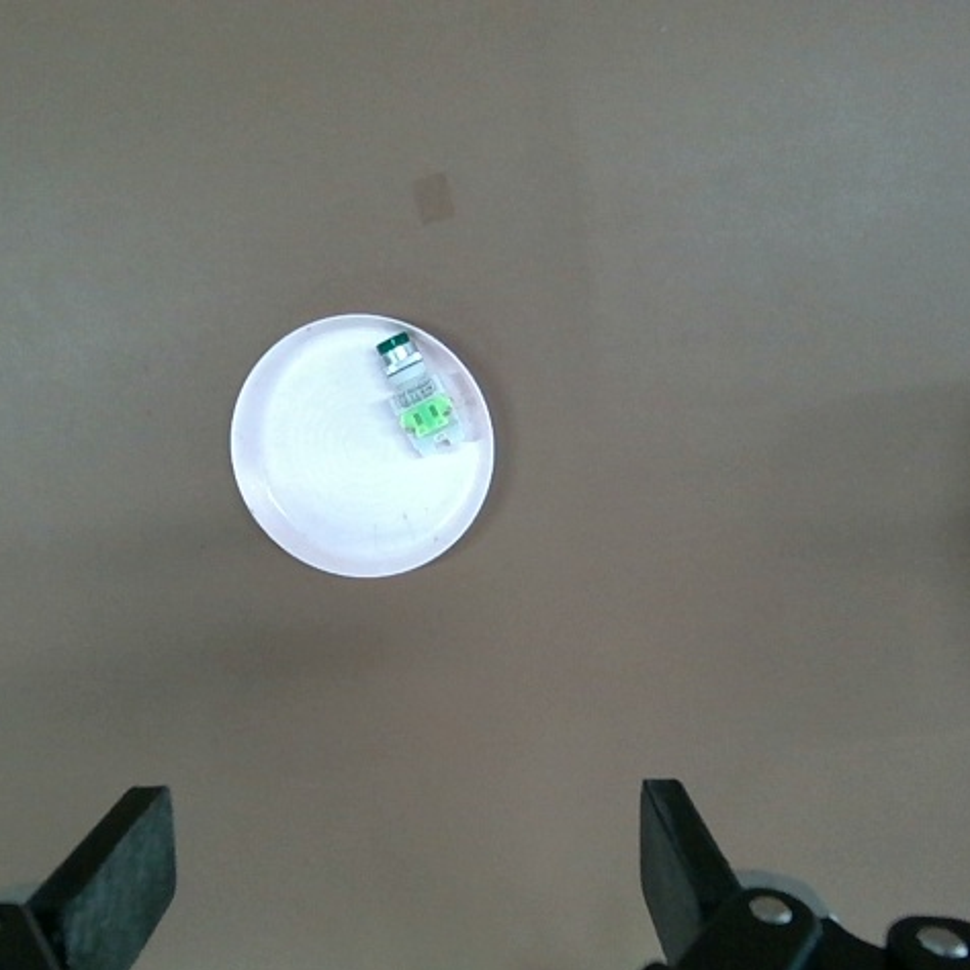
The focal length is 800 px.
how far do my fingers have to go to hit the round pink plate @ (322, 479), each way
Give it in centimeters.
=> That's 9.2 cm left, 4.1 cm up and 41.3 cm forward.
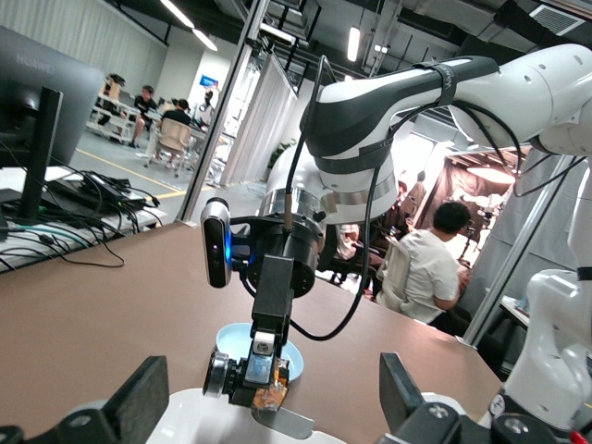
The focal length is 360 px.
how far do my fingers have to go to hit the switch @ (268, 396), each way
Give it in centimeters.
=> That's 1.9 cm left, 11.7 cm down and 17.0 cm forward.
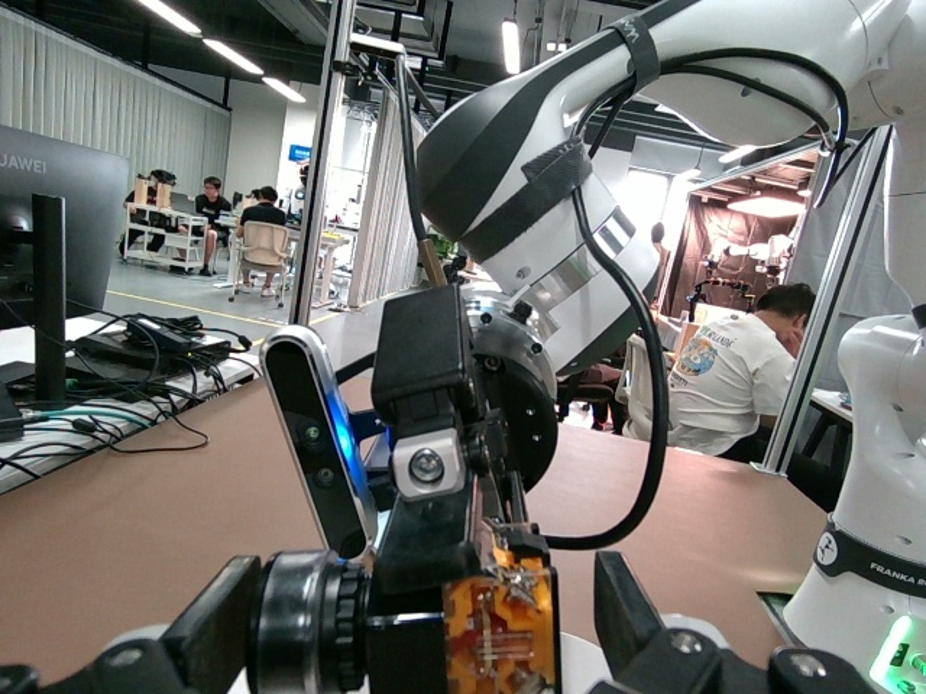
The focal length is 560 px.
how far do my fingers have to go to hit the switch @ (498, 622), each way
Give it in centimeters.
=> That's 1.8 cm right, 0.4 cm down and 2.2 cm back.
